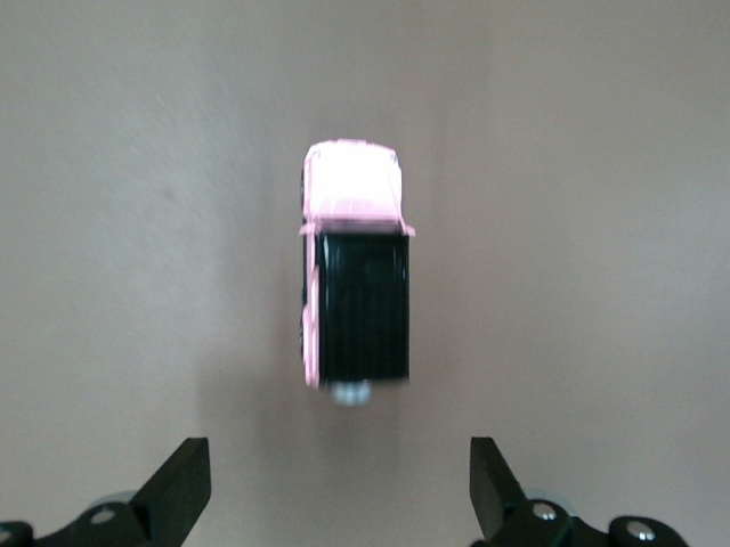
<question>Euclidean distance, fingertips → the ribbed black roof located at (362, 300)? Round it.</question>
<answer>approx 5 cm</answer>
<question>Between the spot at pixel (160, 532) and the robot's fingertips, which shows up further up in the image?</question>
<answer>the robot's fingertips</answer>
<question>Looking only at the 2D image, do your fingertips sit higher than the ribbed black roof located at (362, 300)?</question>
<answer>no</answer>
